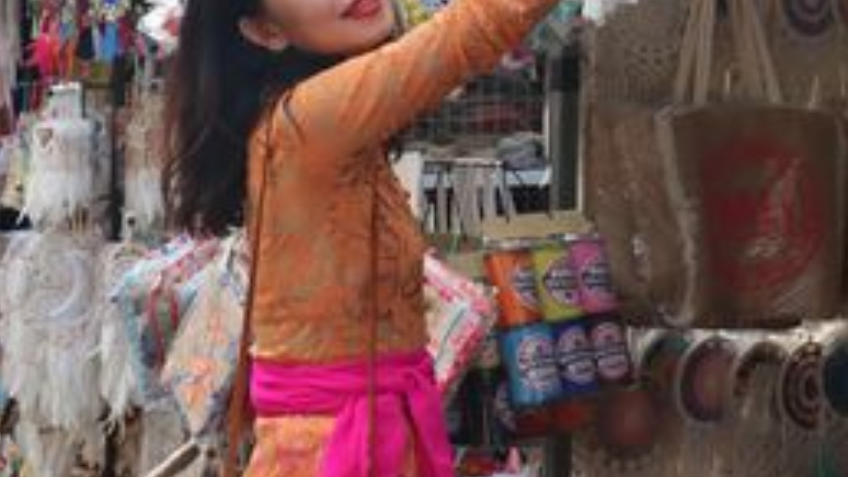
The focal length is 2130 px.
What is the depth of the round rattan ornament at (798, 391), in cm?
434.0
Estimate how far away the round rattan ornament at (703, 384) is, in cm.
424.6
